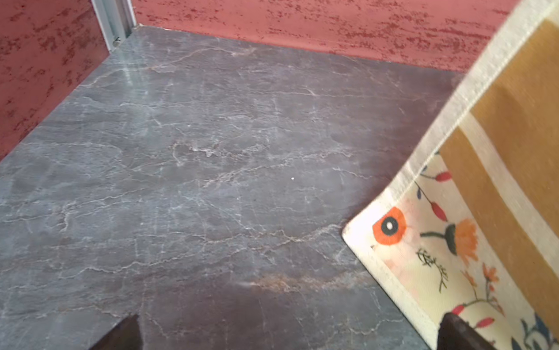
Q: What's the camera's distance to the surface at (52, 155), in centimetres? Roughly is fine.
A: ~25cm
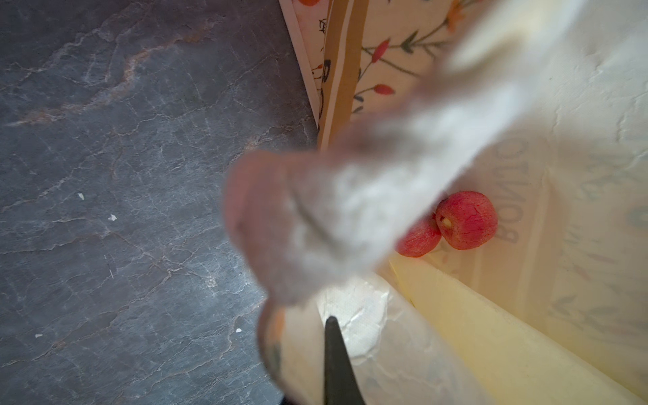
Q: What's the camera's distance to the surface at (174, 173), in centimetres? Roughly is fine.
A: ~23cm
